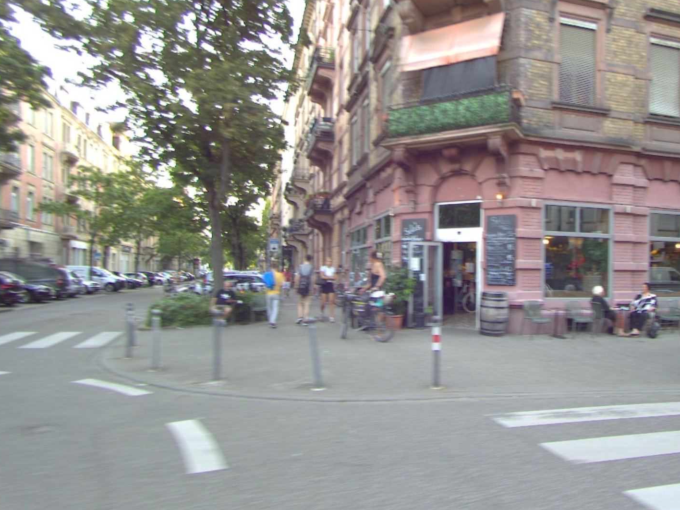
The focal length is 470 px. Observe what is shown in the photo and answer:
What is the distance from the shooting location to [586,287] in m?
11.3

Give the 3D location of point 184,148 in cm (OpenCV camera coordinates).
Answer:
(-478, -318, 1549)

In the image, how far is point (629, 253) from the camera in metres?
11.5

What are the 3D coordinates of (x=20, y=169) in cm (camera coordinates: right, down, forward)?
(-2154, -557, 3489)

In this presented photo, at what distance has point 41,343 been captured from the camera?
10.7 m

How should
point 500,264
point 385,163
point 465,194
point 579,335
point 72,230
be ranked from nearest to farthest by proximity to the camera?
1. point 579,335
2. point 500,264
3. point 465,194
4. point 385,163
5. point 72,230

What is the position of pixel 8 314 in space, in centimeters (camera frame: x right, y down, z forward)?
(-1079, 191, 1674)

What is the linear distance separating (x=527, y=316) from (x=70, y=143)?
152 feet

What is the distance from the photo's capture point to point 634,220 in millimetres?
11551

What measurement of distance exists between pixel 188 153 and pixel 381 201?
20.9ft

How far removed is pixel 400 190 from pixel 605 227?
527cm

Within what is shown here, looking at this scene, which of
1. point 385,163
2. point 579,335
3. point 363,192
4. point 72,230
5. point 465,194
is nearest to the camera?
point 579,335

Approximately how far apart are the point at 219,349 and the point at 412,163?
6521 mm

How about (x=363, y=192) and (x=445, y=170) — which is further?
(x=363, y=192)

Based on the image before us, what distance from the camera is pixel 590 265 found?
37.3 ft

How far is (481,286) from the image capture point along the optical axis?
10.7 meters

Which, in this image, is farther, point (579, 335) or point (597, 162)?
point (597, 162)

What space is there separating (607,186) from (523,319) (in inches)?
158

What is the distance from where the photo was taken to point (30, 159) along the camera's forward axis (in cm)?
3960

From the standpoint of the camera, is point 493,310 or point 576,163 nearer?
point 493,310

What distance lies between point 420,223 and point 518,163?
109 inches

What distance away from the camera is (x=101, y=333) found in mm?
12234

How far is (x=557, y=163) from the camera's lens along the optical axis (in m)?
10.9
